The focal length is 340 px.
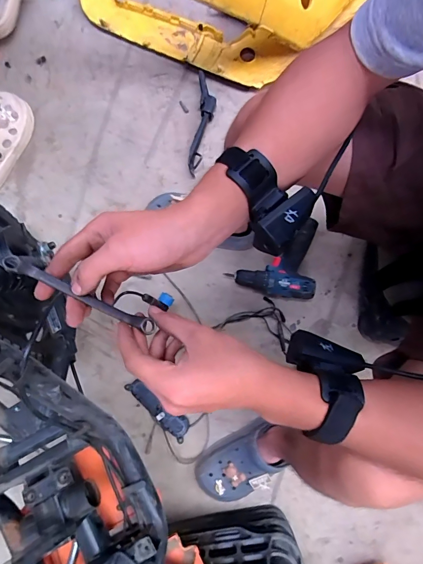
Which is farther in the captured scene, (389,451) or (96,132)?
(96,132)

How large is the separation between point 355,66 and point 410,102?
0.120 metres

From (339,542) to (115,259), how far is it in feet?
2.579

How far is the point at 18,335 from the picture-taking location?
0.552 metres

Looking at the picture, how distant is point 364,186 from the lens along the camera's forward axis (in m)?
0.409

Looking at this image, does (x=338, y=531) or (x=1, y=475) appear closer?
(x=1, y=475)

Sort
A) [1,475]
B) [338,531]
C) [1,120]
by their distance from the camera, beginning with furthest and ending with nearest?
[1,120] > [338,531] > [1,475]

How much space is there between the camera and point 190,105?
0.900m

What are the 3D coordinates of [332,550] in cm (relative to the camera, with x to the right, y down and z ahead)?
(24.9, 55.3, 70.3)

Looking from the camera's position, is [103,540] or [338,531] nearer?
[103,540]

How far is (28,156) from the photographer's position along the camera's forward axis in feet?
2.876

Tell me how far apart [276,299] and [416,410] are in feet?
1.720

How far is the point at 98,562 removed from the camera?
1.491 ft

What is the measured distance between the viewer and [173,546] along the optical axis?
51.2 cm

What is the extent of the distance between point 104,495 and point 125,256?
46.3 centimetres

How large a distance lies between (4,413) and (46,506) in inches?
5.98

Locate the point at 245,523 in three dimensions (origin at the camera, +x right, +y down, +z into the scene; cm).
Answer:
(6.5, 46.5, 65.8)

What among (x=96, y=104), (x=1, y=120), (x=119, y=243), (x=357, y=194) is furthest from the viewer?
(x=96, y=104)

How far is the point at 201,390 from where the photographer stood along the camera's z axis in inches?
10.34

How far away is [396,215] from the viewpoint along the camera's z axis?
1.446ft

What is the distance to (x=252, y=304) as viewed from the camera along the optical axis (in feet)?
2.630

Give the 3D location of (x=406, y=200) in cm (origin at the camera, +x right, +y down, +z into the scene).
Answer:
(23.7, -9.9, 41.5)

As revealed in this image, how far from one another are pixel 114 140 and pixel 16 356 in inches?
27.78
